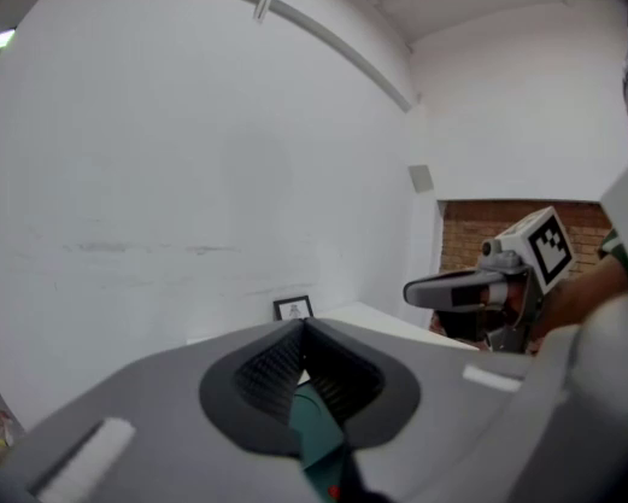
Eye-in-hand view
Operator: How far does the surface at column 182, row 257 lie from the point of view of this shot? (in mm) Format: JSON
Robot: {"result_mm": 424}
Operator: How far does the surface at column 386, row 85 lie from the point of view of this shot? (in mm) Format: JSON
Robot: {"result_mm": 854}
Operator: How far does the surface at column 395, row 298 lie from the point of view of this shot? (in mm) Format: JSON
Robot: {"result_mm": 1249}
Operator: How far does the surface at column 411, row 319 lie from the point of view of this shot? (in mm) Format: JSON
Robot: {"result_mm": 1306}
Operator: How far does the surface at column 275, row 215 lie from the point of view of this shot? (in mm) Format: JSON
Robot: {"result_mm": 585}
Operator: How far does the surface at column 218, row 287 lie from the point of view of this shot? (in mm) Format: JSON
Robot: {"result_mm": 504}
